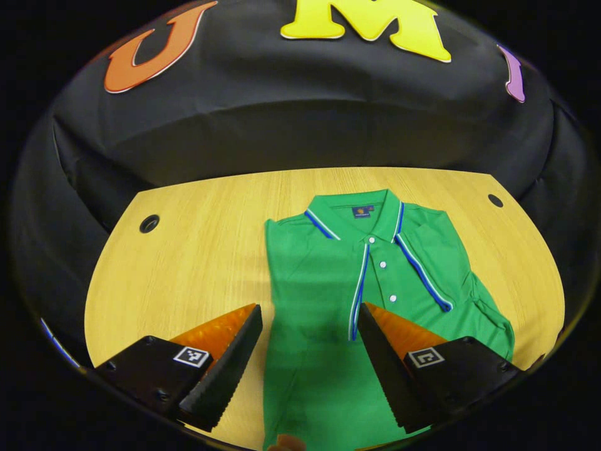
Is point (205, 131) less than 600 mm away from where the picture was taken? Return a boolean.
True

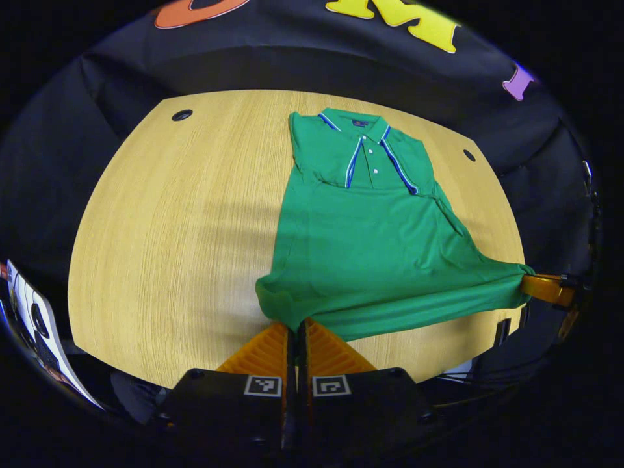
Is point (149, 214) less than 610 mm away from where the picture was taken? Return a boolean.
True

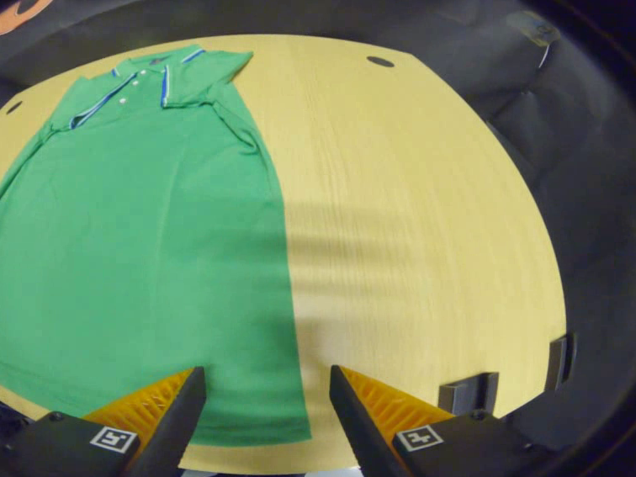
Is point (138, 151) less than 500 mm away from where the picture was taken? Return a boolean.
True

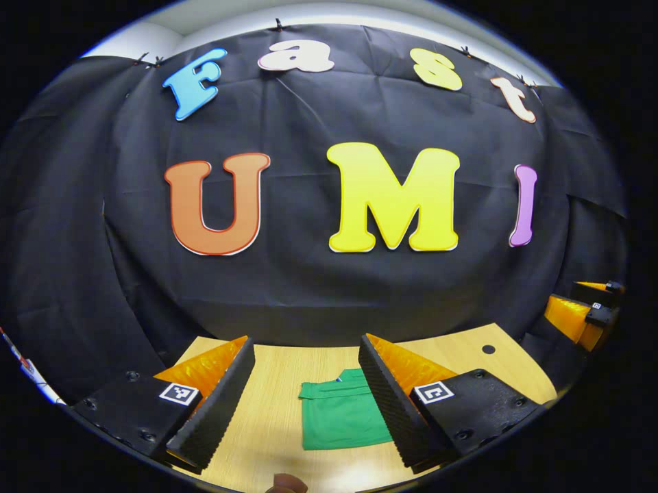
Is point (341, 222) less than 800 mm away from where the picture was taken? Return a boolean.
True

